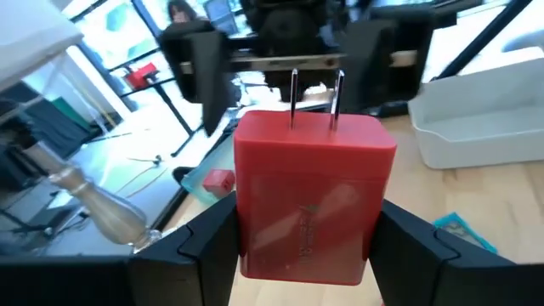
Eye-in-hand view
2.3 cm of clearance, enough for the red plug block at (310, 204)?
no
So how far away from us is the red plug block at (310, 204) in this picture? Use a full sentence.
The z-distance from the camera to the red plug block at (310, 204) is 82 mm.
